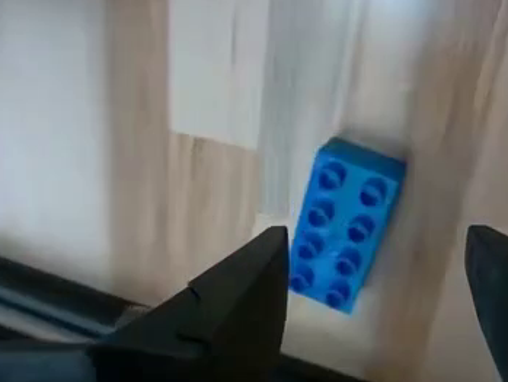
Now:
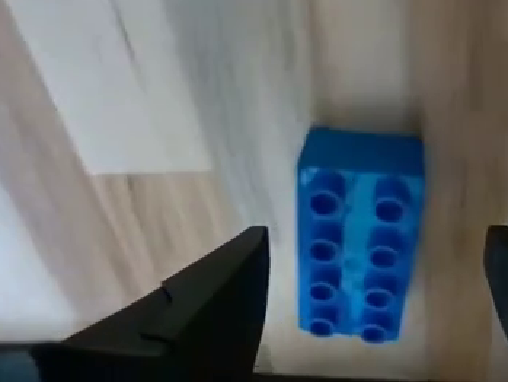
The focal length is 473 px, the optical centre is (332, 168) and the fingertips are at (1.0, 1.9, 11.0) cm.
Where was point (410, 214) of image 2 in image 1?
[382, 203]
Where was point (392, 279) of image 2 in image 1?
[358, 254]
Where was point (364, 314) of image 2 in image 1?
[331, 280]
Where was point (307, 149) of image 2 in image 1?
[327, 146]
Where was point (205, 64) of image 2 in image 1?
[279, 73]
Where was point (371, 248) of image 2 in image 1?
[350, 225]
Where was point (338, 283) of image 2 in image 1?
[320, 249]
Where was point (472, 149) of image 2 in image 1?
[439, 180]
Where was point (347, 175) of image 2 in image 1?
[349, 168]
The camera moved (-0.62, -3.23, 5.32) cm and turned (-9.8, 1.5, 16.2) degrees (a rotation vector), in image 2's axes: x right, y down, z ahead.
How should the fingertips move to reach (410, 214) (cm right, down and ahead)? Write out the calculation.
Match in image 1: (382, 203)
Lens distortion: small
Corrected for the turn = (382, 203) rotated by (9.8, -1.5, -16.2) degrees = (366, 109)
Disparity in y = 109 − 214 = -105 px
Pixels from centre = 109 − 168 = -59 px
Depth = (focal length × move down − pixels from centre × move ahead) ÷ disparity = (473 × (-3.23) − (-59) × 5.32) ÷ (-105) = (-1527.79 − (-313.88)) ÷ (-105) = -1213.91 ÷ (-105) = 11.6 cm
Right of the camera = (x − centre x) × depth ÷ focal length = (410 − 332) × 11.6 ÷ 473 = 1.9 cm
Down from the camera = (y − centre y) × depth ÷ focal length = (214 − 168) × 11.6 ÷ 473 = 1.1 cm
From the fingertips = (right, down, depth) − fingertips = (1.9, 1.1, 11.6) − (1.0, 1.9, 11.0) = (0.9, -0.8, 0.6) cm
Between the fingers? maybe
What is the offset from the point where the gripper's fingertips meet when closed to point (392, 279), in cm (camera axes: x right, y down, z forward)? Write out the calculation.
Match in image 1: (358, 254)
Lens distortion: small
Corrected for the turn = (358, 254) rotated by (9.8, -1.5, -16.2) degrees = (357, 164)
Disparity in y = 164 − 279 = -115 px
Pixels from centre = 164 − 168 = -4 px
Depth = (focal length × move down − pixels from centre × move ahead) ÷ disparity = (473 × (-3.23) − (-4) × 5.32) ÷ (-115) = (-1527.79 − (-21.28)) ÷ (-115) = -1506.51 ÷ (-115) = 13.1 cm
Right of the camera = (x − centre x) × depth ÷ focal length = (392 − 332) × 13.1 ÷ 473 = 1.7 cm
Down from the camera = (y − centre y) × depth ÷ focal length = (279 − 168) × 13.1 ÷ 473 = 3.1 cm
From the fingertips = (right, down, depth) − fingertips = (1.7, 3.1, 13.1) − (1.0, 1.9, 11.0) = (0.7, 1.2, 2.1) cm
Between the fingers? no
